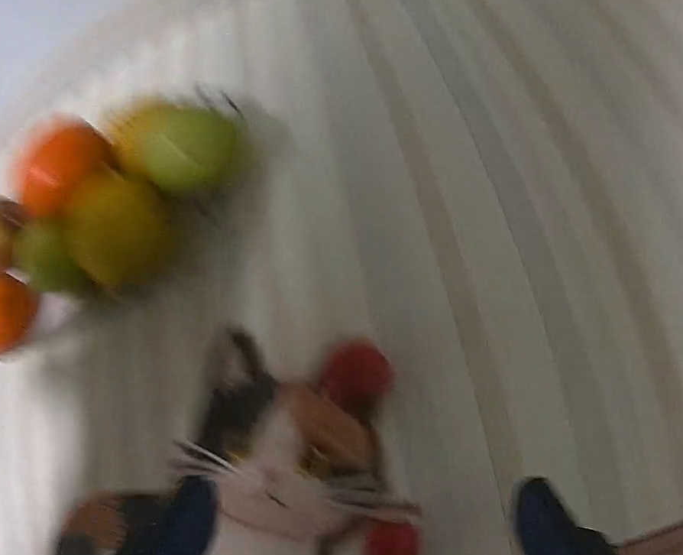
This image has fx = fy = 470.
Quick one: depth of the surface at (426, 245)? Use centimeters. 24.0 cm, roughly.
Give me the direct distance from the surface at (9, 468) to the surface at (639, 47). Use centimeters. Straight line: 55.9 cm.
What's the camera's distance to the surface at (314, 308)? Use centimeters. Roughly 24.7 cm.
How far into the scene is the surface at (40, 345), counting from the camera? Use centimeters. The surface at (40, 345) sits about 31.1 cm away.
If I'm looking through this camera, how far away is the surface at (639, 47)? Use centimeters. It's about 24.7 cm away.
Kindly provide the distance between the surface at (40, 345) and the surface at (622, 10). Use centimeters. I get 50.3 cm.
distance camera the surface at (9, 468)
Use centimeters. 28.6 cm or so.
Taking depth into account, what's the distance between the surface at (97, 504) and the surface at (314, 308)? Use centimeters. It's about 19.0 cm.
